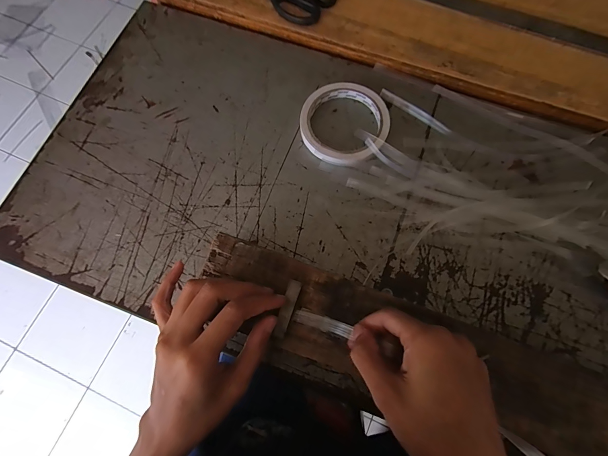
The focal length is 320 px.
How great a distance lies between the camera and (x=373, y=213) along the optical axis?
1.060 ft

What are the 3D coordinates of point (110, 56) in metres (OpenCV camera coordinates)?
(-0.233, -0.207, 0.382)

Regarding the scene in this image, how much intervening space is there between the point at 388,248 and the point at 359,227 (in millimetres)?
35

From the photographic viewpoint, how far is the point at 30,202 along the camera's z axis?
332 mm

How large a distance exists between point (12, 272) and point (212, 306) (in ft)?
4.678

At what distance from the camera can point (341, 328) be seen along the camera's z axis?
0.246 metres

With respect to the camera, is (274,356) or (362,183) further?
(362,183)

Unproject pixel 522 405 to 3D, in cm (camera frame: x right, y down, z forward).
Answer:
(16.0, 12.9, 23.1)

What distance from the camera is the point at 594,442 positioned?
0.730 ft

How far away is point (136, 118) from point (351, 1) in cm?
29.4

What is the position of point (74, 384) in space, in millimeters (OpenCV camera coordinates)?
(-818, 559, 1130)

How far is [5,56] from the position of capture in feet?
4.743

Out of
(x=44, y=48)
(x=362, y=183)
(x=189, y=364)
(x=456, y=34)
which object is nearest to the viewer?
(x=189, y=364)

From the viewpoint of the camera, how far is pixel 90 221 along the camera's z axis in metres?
0.323

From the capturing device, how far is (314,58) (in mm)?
381

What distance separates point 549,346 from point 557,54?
322mm

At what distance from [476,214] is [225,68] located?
32.5cm

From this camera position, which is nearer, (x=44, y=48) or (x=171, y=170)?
(x=171, y=170)

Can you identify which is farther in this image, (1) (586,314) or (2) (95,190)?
(2) (95,190)

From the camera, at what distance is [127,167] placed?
340 mm

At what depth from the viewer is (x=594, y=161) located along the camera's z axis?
33.2cm

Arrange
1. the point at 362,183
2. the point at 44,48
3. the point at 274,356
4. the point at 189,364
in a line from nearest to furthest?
the point at 189,364
the point at 274,356
the point at 362,183
the point at 44,48

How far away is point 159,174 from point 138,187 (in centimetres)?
2.6
